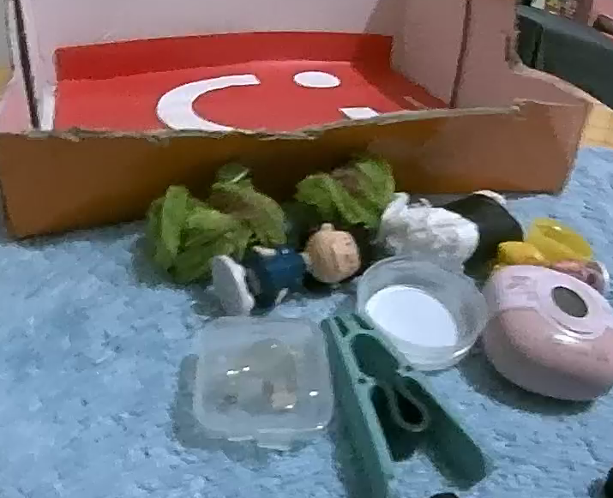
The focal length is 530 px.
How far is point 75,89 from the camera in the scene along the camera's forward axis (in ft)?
1.089

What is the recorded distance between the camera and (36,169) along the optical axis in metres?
0.167

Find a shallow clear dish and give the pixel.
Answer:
(423, 312)

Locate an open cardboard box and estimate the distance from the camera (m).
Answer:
(285, 166), 0.189 m

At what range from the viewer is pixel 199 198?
18.7cm

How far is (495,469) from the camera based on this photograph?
0.122 metres

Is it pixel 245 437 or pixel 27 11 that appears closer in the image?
pixel 245 437

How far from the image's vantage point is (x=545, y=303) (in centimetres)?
14.4

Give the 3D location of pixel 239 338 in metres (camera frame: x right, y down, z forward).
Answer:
(-0.019, 0.025, 0.145)

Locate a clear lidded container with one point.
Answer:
(257, 393)

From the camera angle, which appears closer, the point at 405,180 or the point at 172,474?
the point at 172,474

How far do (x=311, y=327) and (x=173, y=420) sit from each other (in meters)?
0.049

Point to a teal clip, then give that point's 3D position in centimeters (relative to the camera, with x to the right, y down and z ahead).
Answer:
[388,406], at (2.1, 3.8, 12.6)

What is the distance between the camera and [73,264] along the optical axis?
0.559ft

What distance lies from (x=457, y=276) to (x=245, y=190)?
77 mm

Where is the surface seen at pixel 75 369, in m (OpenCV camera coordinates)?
(-0.063, 0.032, 0.131)

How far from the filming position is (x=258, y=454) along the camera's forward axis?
11.8cm

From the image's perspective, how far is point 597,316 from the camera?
14.4 cm

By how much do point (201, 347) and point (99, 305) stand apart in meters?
0.039

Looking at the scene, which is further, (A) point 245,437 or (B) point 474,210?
(B) point 474,210

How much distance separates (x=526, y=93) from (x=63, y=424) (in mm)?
298
